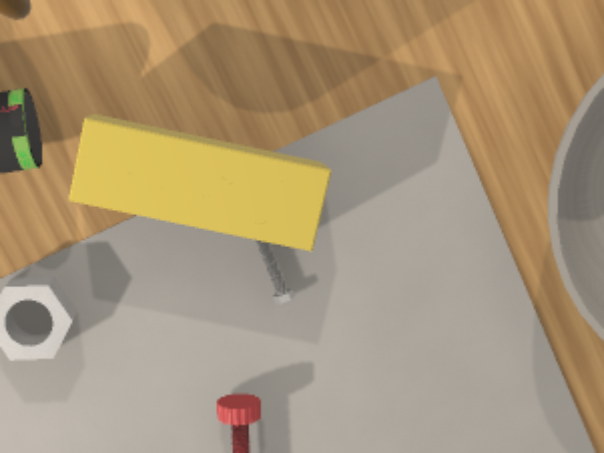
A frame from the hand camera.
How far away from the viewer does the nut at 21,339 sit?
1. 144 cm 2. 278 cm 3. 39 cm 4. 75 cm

3. 39 cm

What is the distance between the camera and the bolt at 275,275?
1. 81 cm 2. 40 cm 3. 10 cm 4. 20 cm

2. 40 cm

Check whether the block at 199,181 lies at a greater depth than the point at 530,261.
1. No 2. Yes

1. No

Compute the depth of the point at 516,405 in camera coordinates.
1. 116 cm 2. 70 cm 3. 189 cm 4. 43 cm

4. 43 cm

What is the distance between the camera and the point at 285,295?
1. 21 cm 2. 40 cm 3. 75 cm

2. 40 cm

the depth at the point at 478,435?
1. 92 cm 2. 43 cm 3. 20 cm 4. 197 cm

2. 43 cm

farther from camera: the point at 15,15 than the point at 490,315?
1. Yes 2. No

2. No

